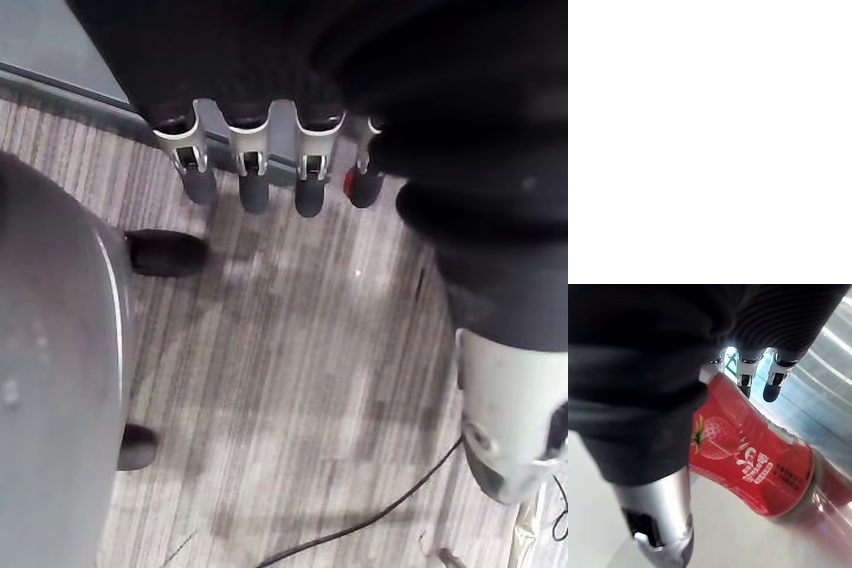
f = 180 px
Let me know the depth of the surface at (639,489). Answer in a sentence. From the lens, the surface at (639,489) is about 2.4 inches away.
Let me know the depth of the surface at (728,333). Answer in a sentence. From the lens, the surface at (728,333) is about 2.7 inches away.
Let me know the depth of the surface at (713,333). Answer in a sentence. From the lens, the surface at (713,333) is about 2.2 inches away.
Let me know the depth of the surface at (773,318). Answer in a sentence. From the lens, the surface at (773,318) is about 2.8 inches away.
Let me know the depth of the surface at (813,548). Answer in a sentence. From the lens, the surface at (813,548) is about 5.8 inches away.
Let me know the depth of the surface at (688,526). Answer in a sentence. From the lens, the surface at (688,526) is about 2.9 inches away.
